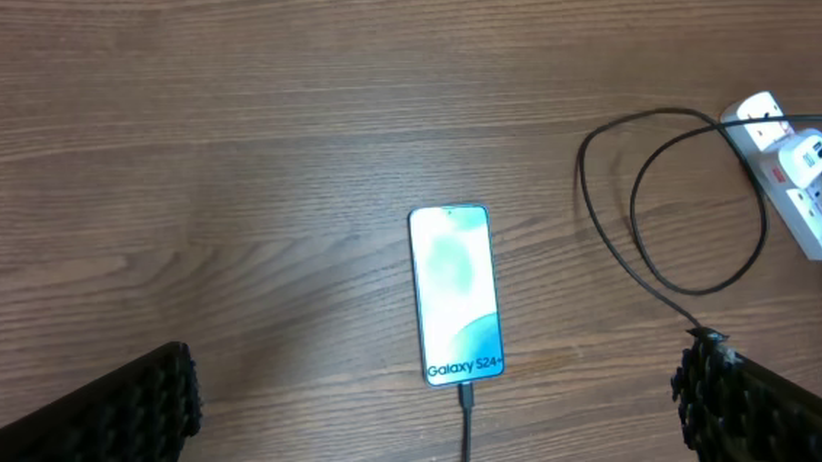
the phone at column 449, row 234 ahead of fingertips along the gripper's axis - 30.7 centimetres
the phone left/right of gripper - Right
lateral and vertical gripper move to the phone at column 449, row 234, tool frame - Right 2.4 centimetres; down 14.7 centimetres
